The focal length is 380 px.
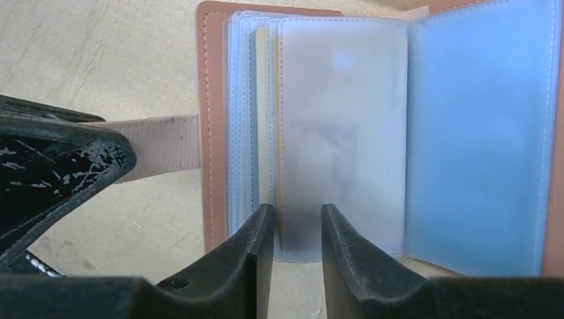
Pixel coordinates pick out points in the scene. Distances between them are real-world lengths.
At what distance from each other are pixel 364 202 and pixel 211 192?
61 mm

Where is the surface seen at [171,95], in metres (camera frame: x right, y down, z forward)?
(-0.058, -0.033, 0.205)

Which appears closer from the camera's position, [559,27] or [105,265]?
[559,27]

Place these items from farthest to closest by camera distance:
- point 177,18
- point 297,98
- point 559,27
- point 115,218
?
point 115,218 > point 177,18 > point 297,98 > point 559,27

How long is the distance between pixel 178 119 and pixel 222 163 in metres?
0.023

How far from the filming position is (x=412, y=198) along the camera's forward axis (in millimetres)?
154

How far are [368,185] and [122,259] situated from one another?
0.159 m

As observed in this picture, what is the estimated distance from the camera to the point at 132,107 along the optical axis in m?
0.215

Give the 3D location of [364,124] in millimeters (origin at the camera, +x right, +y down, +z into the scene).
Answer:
(32, -13, 148)

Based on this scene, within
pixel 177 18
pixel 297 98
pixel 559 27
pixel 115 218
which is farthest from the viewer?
pixel 115 218

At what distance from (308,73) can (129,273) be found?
6.58 inches

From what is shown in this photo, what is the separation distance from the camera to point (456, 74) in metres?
0.133

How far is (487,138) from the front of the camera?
12.5 centimetres

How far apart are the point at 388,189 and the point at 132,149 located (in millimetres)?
96

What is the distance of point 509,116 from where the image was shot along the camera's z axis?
11.8 cm

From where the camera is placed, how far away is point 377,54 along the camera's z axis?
0.475 feet

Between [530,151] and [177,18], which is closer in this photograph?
[530,151]

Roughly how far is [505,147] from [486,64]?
0.092 ft

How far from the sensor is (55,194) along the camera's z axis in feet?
0.350

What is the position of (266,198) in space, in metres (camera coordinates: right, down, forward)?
(-0.006, 0.016, 0.151)

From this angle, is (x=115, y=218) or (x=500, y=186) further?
(x=115, y=218)

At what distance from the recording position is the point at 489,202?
12.6 centimetres

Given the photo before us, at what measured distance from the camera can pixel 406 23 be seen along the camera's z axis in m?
0.147
